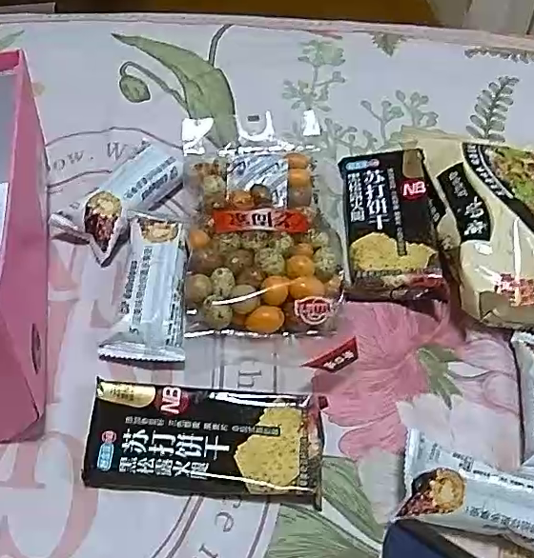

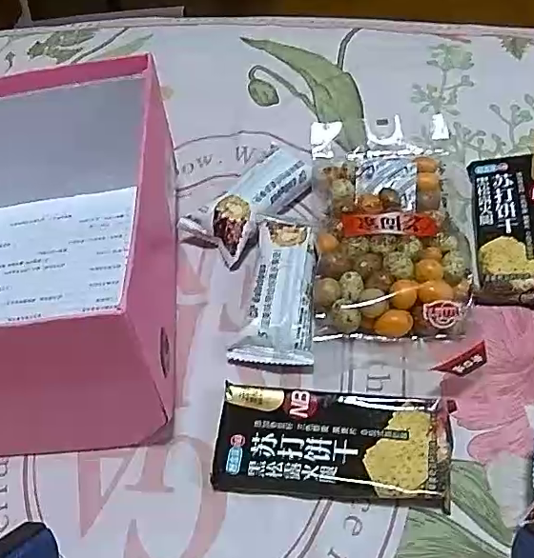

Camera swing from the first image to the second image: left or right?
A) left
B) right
A
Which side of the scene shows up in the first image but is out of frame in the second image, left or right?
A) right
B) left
A
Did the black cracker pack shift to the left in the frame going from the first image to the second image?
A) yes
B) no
B
